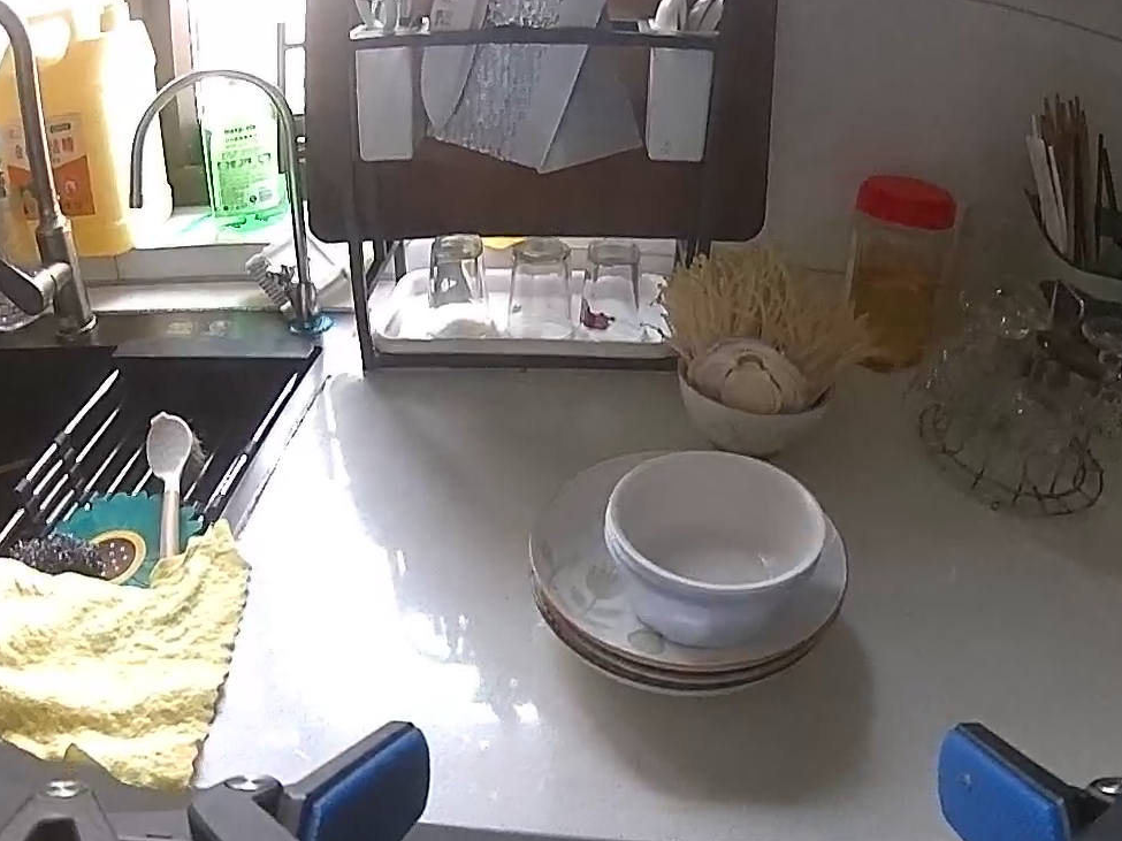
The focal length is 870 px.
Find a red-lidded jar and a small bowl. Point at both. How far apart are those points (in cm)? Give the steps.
Red-lidded jar: at (902, 219), depth ≈ 71.2 cm
Small bowl: at (710, 421), depth ≈ 61.5 cm
Difference in the image plane ≈ 26.3 cm
Depth difference = 71.2 − 61.5 = 9.7 cm
Total distance = √(difference in the image plane² + depth difference²) = √(26.3² + 9.7²) = 28.0 cm
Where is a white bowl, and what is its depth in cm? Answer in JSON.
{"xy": [710, 535], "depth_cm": 54.0}
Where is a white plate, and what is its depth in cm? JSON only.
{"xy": [570, 562], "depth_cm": 50.6}
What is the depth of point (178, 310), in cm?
78.0
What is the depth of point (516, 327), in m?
0.758
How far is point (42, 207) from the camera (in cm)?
63.4
